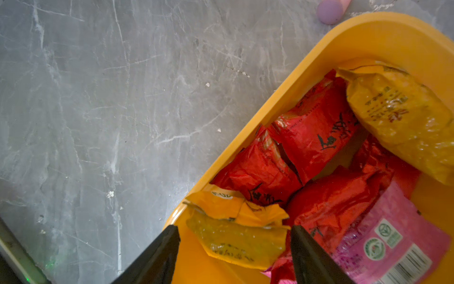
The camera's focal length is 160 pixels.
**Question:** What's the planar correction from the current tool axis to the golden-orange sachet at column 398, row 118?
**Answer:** right: 10.6 cm, then up: 5.5 cm

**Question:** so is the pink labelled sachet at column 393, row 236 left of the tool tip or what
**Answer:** no

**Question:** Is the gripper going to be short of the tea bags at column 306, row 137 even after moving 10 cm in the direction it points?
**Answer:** no

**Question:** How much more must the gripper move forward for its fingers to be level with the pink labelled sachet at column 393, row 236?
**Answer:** 0.9 cm

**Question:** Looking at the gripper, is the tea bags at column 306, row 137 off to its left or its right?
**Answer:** right

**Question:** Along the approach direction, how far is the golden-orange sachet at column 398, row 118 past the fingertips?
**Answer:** 3.6 cm

